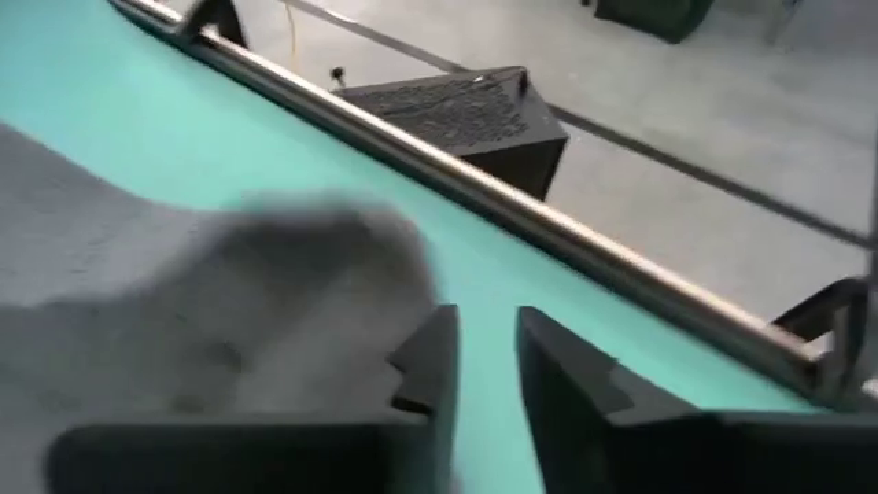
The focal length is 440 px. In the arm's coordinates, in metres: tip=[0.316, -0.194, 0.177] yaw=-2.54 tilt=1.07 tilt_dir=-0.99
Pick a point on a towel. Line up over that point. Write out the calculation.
Towel: pixel (207, 316)
Where the gripper would land: below the image
Error right in the image: about -0.176 m
Error up in the image: about 0.110 m
Image right, in the arm's axes = (cos(yaw), sin(yaw)) = (cos(-2.54), sin(-2.54)) = (-0.824, -0.566)
Image up, in the arm's axes = (-sin(yaw), cos(yaw)) = (0.566, -0.824)
Move = error right * image right + error up * image up = -0.176 * (-0.824, -0.566) + 0.110 * (0.566, -0.824) = (0.207, 0.009) m
Goal = tip + move = (0.316, -0.194) + (0.207, 0.009) = (0.523, -0.185) m
Distance to move = sqrt(0.207^2 + 0.009^2) = 0.207 m
Already lined up (within 0.02 m)? 0.207 >= 0.02, so no
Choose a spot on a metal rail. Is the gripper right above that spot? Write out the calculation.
Metal rail: pixel (549, 225)
Where the gripper would land: below the image
Error right in the image: about 0.076 m
Error up in the image: about 0.187 m
Image right, in the arm's axes = (cos(yaw), sin(yaw)) = (cos(-2.54), sin(-2.54)) = (-0.824, -0.566)
Image up, in the arm's axes = (-sin(yaw), cos(yaw)) = (0.566, -0.824)
Move = error right * image right + error up * image up = 0.076 * (-0.824, -0.566) + 0.187 * (0.566, -0.824) = (0.043, -0.197) m
Goal = tip + move = (0.316, -0.194) + (0.043, -0.197) = (0.359, -0.391) m
Distance to move = sqrt(0.043^2 + (-0.197)^2) = 0.202 m
Lined up (within 0.02 m)? 0.202 >= 0.02, so no
